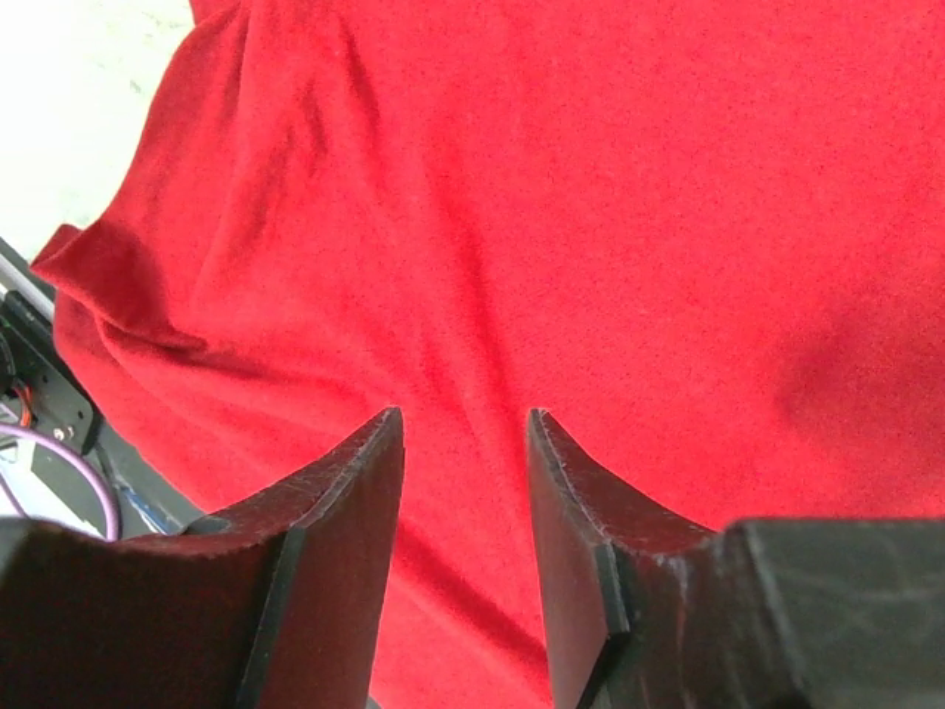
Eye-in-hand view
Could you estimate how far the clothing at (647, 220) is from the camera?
Around 233 mm.
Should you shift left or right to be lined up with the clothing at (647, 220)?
Right.
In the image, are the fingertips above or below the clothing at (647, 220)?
Below.
